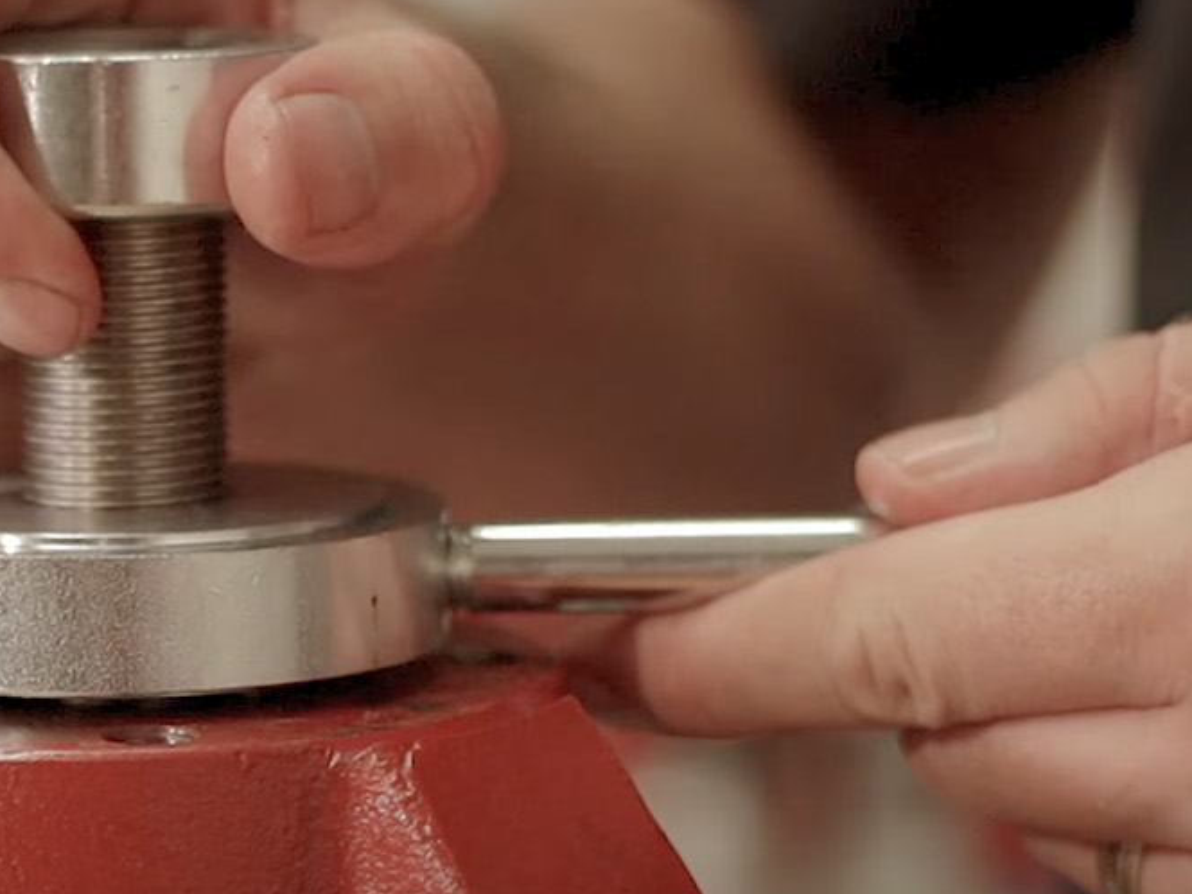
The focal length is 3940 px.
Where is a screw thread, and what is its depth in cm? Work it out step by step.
Position in the image: (139, 377)
Edge pixels: (97, 507), (184, 218)
Size in the image = √((184 - 97)² + (507 - 218)²) = 302 px
True size ≈ 3.6 cm
Depth = focal length × true size / size in the image = 3940 × 3.6 / 302 = 47.0 cm
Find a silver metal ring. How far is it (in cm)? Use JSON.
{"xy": [128, 591], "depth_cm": 44.4}
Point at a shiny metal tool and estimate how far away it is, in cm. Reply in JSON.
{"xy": [31, 541], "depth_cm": 44.9}
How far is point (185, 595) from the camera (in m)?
0.445
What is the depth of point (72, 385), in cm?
46.8
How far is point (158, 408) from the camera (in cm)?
46.6
